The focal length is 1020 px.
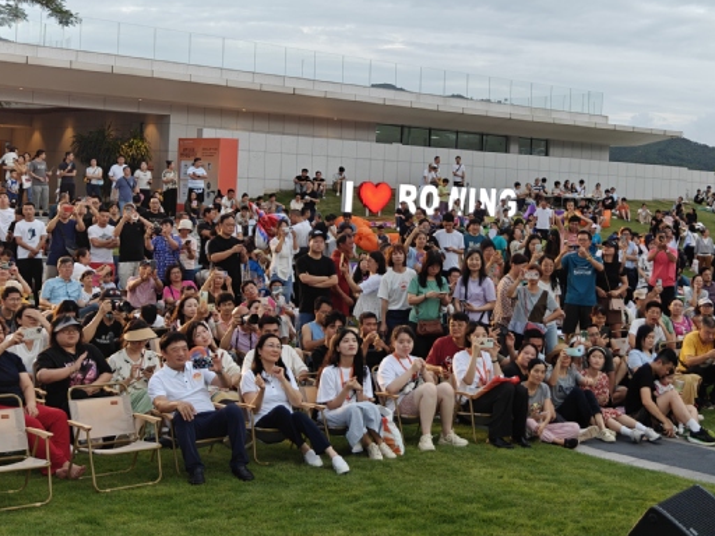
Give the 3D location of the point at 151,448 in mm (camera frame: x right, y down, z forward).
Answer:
(-1692, 1500, 9006)

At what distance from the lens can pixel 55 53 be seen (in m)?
32.3

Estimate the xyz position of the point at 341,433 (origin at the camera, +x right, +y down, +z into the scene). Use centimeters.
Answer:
(-12, 150, 956)

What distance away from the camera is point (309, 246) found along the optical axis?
42.0 feet

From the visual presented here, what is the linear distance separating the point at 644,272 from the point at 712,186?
3323cm

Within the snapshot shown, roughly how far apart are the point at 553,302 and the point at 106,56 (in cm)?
2432

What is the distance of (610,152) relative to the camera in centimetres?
4923

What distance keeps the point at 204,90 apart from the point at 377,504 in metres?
29.3

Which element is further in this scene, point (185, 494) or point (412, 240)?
point (412, 240)

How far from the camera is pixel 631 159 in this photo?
163ft

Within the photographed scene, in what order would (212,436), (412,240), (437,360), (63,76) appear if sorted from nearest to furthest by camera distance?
(212,436), (437,360), (412,240), (63,76)

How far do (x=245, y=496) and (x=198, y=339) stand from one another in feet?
5.37

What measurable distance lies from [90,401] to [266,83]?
28934 mm

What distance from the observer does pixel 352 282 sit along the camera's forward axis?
1323cm

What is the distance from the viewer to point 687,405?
10.8 m

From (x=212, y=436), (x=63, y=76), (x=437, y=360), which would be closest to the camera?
(x=212, y=436)

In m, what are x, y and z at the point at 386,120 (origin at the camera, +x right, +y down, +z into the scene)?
(1.19, -5.90, 40.77)

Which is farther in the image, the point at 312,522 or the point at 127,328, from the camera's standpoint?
the point at 127,328

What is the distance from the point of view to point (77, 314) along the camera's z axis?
10553 millimetres

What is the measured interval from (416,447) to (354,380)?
34.0 inches

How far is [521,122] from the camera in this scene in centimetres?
4420

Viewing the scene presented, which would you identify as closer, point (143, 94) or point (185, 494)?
point (185, 494)

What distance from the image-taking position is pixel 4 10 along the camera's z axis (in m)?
31.5
